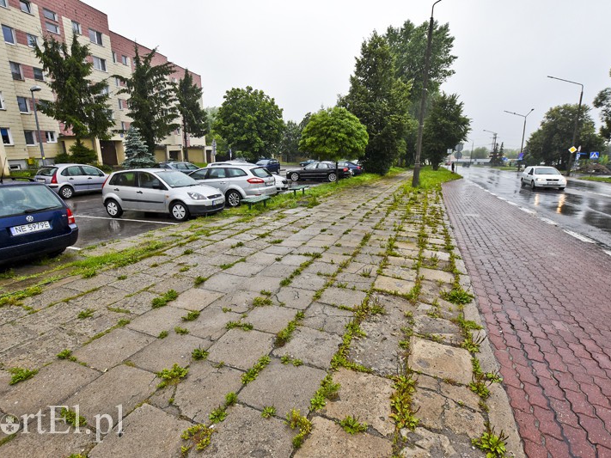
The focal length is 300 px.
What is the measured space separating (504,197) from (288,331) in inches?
639

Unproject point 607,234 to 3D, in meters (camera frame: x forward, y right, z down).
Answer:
(7.80, 7.72, 0.13)

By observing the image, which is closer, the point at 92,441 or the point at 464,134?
the point at 92,441

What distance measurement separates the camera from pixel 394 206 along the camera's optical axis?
11781 mm

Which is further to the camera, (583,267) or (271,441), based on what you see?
(583,267)

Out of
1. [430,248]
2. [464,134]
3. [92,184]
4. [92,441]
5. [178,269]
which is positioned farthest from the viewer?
[464,134]

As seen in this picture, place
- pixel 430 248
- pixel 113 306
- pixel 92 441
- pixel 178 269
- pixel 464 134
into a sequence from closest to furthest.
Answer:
pixel 92 441, pixel 113 306, pixel 178 269, pixel 430 248, pixel 464 134

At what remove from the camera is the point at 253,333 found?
3.22 meters

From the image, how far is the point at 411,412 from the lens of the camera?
2245 mm

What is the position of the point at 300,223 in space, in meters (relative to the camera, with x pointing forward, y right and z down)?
(8.76, -0.16, -0.15)

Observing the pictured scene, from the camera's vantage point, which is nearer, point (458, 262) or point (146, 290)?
point (146, 290)

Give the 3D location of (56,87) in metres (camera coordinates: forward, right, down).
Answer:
(20.89, -17.74, -10.09)

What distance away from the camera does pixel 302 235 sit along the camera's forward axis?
7.49 meters

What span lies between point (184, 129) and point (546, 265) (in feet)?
140

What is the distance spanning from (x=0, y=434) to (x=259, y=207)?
9.12 meters

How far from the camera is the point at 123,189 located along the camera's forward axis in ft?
30.5

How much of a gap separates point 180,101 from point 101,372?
4221 centimetres

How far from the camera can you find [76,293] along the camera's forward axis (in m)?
4.12

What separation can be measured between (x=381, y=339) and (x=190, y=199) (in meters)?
7.54

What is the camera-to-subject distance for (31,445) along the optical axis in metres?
1.93

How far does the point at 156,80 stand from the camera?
1097 inches

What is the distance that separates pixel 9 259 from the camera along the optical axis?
15.4 ft

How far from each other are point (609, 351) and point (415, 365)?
204 centimetres
